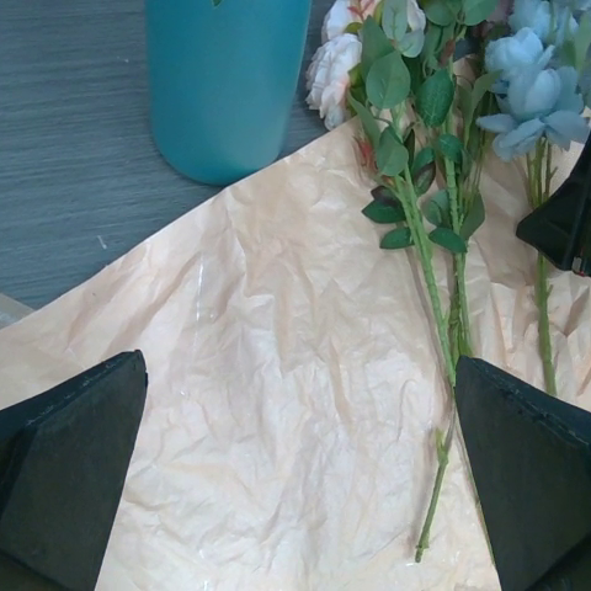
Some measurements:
Q1. Ignoring left-right and up-down, how far ahead of the fingers along the tool axis is the vase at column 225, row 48? Give it in inches.
A1. 6.8

Q2. Determine whether the pale rose at column 339, row 56 is within 9 inches of the end-effector fingertips. True or false?
A2. False

Q3. lateral delta fingertips to the vase
Give it in inches. Count right as positive.
A3. -1.4

